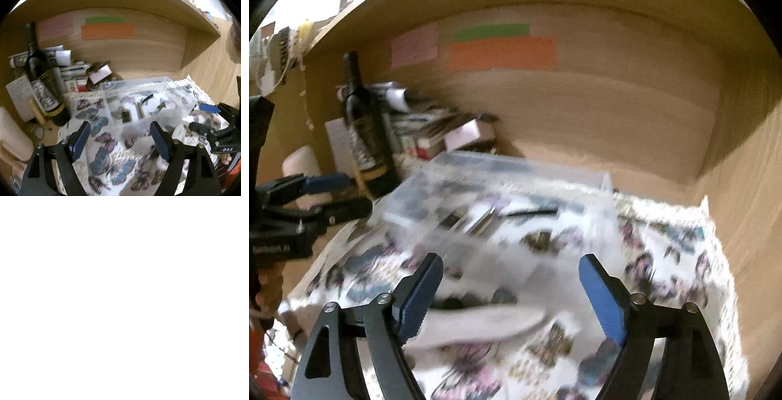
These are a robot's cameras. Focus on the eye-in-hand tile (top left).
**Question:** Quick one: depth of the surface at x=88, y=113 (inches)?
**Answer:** 10.4 in

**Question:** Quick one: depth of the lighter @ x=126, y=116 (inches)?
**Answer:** 10.2 in

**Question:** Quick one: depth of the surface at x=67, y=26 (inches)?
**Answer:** 8.7 in

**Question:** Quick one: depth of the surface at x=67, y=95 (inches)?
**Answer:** 9.9 in

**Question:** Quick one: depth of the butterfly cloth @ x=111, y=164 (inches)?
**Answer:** 6.4 in

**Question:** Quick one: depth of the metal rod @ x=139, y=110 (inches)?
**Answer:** 11.2 in

